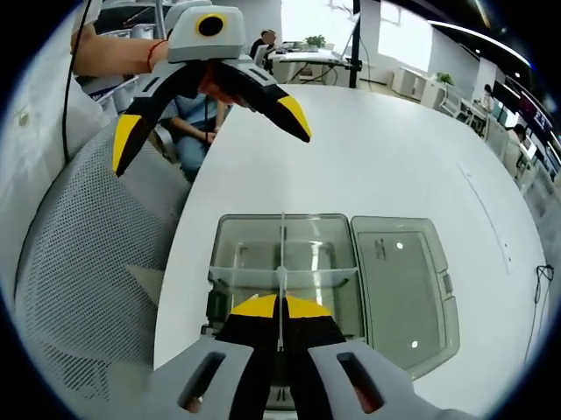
**Question:** i need the depth for the box @ 237,254
Measure in cm.
**Answer:** 18.7 centimetres

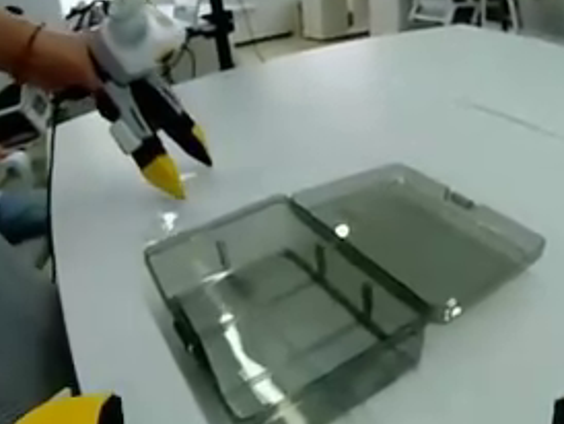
**Question:** i need the depth for point 466,48
Measure in cm.
**Answer:** 90.4 centimetres

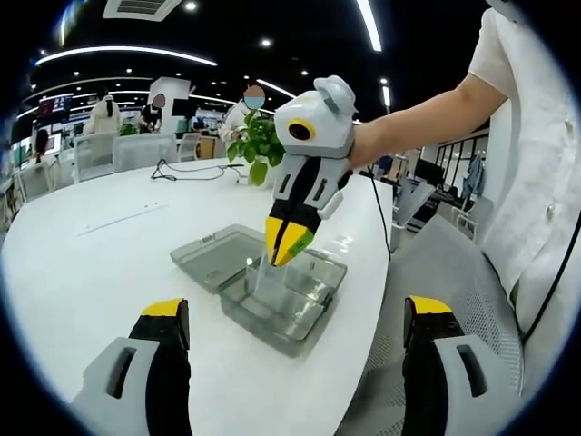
**Question:** i need the depth for the potted plant @ 259,146
Measure in cm.
**Answer:** 65.8 centimetres

